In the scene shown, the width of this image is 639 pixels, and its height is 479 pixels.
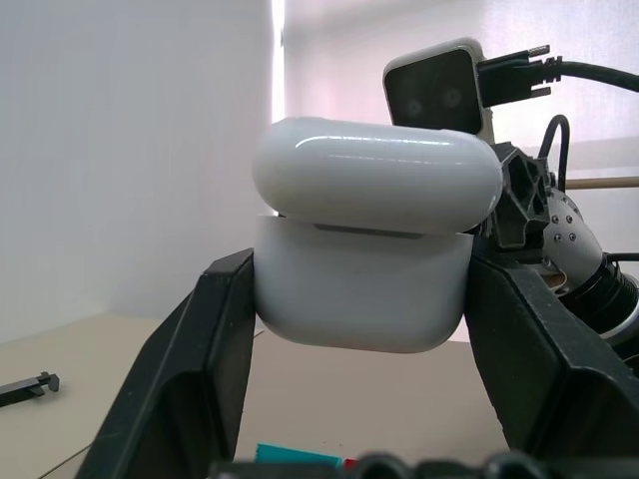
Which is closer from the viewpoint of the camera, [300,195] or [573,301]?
[300,195]

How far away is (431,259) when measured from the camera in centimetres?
8.7

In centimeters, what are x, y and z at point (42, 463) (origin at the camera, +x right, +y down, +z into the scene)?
(-23.5, 18.8, 32.9)

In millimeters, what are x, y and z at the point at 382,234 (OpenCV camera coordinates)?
(14, -2, 88)

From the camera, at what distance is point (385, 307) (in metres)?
0.088

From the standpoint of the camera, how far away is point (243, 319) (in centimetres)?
8.4

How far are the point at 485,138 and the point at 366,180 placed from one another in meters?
0.131

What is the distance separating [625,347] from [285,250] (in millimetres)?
285

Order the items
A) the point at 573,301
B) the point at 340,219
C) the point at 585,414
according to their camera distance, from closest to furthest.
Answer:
1. the point at 585,414
2. the point at 340,219
3. the point at 573,301

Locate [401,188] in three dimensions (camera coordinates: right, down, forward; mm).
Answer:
(16, -10, 75)

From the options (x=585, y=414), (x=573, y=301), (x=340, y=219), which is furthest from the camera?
(x=573, y=301)

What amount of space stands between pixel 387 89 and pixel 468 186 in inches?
5.24

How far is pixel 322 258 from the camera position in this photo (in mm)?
89

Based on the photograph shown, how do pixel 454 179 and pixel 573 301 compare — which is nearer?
pixel 454 179

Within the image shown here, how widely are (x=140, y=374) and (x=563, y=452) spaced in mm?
70

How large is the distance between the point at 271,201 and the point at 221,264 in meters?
0.019

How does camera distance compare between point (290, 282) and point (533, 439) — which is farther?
point (290, 282)

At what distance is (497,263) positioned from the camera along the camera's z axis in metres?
0.082

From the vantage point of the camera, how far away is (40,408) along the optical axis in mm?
423

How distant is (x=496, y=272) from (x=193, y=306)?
0.060 metres

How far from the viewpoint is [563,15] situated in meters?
0.953

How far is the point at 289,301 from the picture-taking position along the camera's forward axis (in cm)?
9.0

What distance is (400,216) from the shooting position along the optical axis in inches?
3.10
